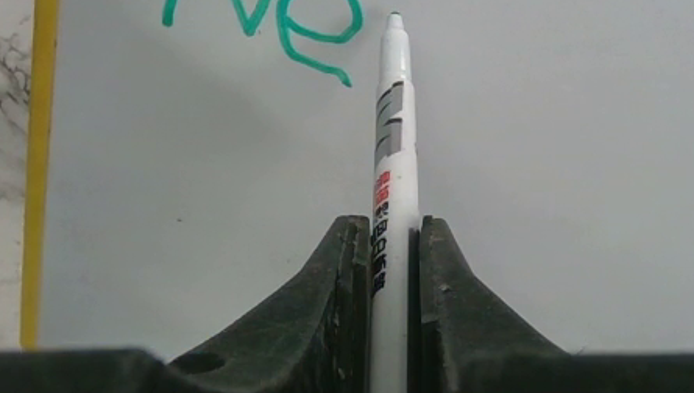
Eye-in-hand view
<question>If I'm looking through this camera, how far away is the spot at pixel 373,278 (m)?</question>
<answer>Around 0.133 m</answer>
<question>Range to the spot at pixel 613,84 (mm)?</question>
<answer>Around 224 mm</answer>
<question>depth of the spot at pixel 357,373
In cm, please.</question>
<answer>Around 10.8 cm</answer>
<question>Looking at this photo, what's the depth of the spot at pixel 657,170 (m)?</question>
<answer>Around 0.250 m</answer>
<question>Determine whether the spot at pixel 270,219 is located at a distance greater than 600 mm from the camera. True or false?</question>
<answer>False</answer>
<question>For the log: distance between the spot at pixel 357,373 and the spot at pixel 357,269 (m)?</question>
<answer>Around 0.017 m</answer>
